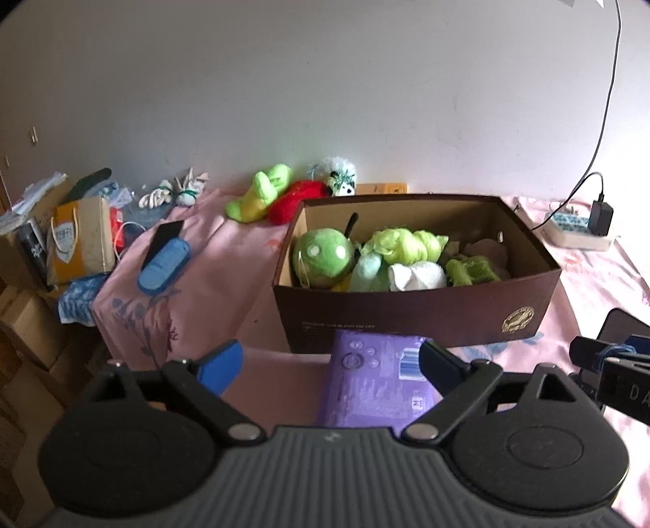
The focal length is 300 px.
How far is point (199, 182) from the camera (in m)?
0.801
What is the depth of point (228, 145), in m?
0.746
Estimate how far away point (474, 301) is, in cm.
28.2
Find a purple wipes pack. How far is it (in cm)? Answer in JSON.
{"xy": [375, 386], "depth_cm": 24.7}
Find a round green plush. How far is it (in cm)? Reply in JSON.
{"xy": [323, 255], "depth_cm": 36.2}
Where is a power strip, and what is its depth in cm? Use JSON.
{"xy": [565, 230], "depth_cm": 47.5}
